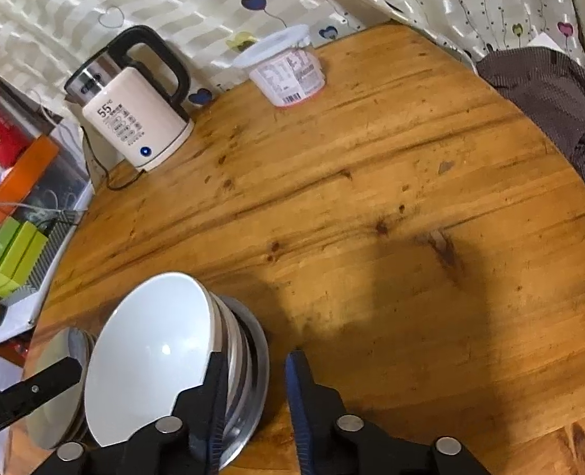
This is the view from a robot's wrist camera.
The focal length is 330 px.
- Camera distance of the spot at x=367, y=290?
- 20.7 cm.
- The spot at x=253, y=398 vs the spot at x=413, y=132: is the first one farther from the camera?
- No.
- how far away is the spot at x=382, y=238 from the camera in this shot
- 22.7 cm.
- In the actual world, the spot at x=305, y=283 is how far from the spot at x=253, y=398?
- 10.1 cm.
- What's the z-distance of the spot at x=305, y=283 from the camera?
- 23.4 cm.
